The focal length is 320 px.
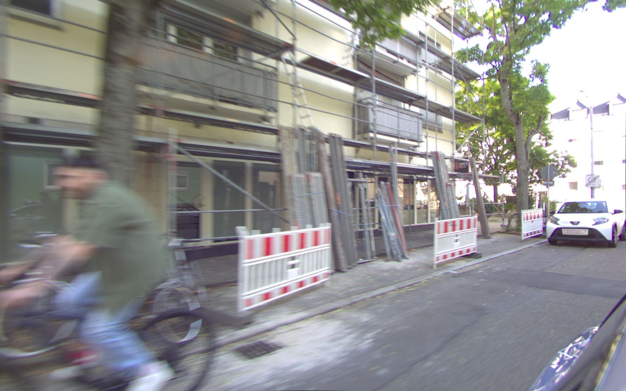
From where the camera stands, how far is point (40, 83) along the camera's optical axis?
189 inches

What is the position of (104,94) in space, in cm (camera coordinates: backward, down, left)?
(-379, -110, 239)

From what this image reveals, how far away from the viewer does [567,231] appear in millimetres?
10366

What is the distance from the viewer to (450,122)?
15395mm

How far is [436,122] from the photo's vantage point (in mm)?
14494

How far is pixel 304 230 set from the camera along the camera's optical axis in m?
5.19

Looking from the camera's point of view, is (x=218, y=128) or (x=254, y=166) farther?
(x=254, y=166)

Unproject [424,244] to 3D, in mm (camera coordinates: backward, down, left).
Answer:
(-10024, 1562, -3593)

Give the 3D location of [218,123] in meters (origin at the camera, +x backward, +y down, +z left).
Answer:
(-7.28, -1.47, 2.04)

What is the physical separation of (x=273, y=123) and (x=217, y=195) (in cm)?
244

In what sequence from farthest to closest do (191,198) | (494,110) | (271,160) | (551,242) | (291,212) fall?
(494,110)
(551,242)
(271,160)
(191,198)
(291,212)

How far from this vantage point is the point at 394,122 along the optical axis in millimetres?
11098

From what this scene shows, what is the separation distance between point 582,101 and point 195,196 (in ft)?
170

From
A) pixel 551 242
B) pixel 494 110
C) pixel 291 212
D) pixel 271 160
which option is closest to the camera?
pixel 291 212

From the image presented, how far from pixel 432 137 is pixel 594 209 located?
6.07 metres

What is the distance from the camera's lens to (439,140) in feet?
48.4

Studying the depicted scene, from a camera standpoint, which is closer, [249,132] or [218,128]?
[218,128]

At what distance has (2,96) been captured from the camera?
16.3 ft

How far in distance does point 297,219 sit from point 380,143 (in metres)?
6.62

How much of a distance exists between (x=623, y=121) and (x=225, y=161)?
165 ft

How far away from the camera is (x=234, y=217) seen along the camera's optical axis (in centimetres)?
817

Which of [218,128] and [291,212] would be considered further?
[218,128]

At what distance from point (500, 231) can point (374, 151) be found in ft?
22.4
